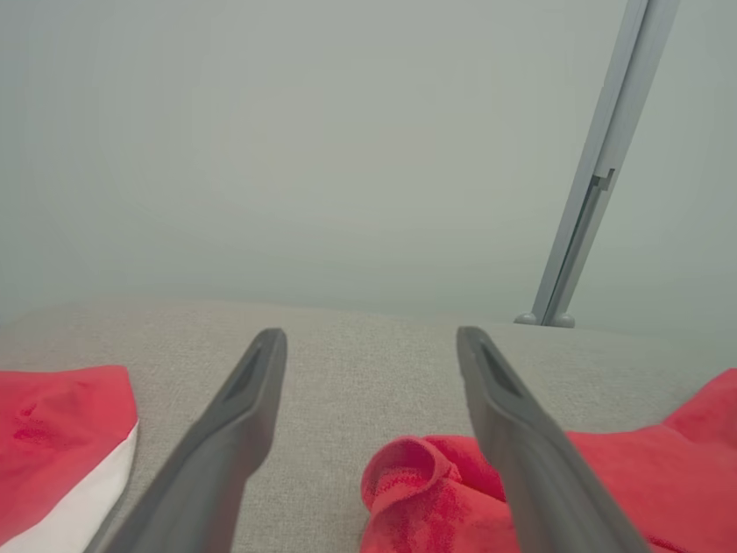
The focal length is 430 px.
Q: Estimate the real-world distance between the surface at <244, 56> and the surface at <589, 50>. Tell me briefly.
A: It's about 47.2cm.
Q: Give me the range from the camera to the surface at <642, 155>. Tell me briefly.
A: Estimated at 67.1cm.
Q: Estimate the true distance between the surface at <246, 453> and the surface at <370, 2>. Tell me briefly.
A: Around 63.1cm.
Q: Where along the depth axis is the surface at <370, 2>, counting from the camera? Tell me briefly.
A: Looks like 57.5cm.
